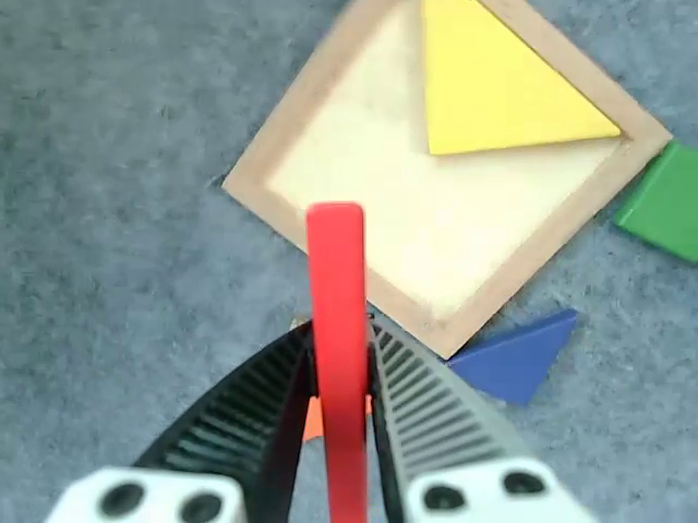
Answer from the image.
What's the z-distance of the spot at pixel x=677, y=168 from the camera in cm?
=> 17.9
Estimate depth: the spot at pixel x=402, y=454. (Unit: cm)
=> 8.3
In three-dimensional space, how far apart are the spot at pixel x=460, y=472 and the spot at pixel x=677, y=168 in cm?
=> 16.0
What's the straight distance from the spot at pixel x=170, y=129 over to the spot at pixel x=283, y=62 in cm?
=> 5.4
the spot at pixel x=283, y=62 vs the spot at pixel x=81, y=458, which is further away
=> spot at pixel x=81, y=458
